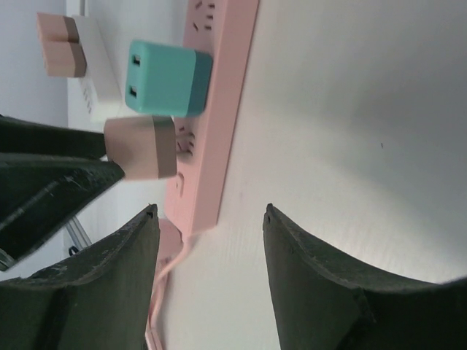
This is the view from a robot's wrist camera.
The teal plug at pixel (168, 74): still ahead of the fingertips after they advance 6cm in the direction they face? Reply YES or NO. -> YES
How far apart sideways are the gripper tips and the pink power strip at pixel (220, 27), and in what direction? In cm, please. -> 0.5cm right
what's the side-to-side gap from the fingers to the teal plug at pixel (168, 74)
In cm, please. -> 2.6cm left
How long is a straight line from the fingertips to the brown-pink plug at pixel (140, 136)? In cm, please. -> 7.8cm
